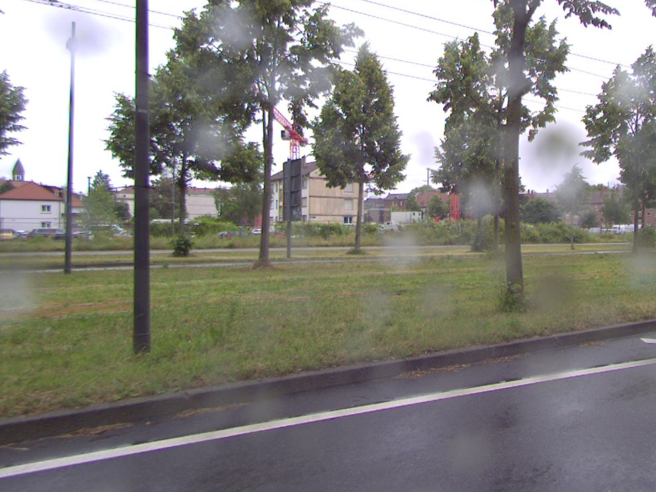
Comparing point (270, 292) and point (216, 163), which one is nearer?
point (270, 292)

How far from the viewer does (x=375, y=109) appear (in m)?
32.3

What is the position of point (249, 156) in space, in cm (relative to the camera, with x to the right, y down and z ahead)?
(-389, -442, 2847)

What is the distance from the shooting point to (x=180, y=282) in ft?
47.2

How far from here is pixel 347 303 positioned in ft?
31.9

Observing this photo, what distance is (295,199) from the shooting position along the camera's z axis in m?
27.9

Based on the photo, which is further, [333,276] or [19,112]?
[19,112]

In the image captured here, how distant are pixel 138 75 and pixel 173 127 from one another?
23858 mm

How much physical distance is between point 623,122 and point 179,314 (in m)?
25.0

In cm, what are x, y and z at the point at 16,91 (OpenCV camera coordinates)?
(-1275, -621, 2437)

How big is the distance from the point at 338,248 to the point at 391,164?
7633mm

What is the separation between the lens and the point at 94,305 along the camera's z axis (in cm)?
1035

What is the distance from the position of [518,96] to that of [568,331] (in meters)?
3.45

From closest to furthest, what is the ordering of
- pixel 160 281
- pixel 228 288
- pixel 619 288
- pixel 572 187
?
pixel 619 288
pixel 228 288
pixel 160 281
pixel 572 187

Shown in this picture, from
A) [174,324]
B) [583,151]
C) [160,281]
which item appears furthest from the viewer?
[583,151]

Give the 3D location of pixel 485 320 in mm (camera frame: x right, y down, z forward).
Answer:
(2189, 999, 7369)

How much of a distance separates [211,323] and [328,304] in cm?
230

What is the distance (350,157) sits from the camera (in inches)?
1350

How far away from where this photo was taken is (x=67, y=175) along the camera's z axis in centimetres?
1532

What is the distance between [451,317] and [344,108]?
2501cm

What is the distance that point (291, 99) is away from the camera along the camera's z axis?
65.1ft

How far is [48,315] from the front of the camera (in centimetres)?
920

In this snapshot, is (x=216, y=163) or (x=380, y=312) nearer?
(x=380, y=312)
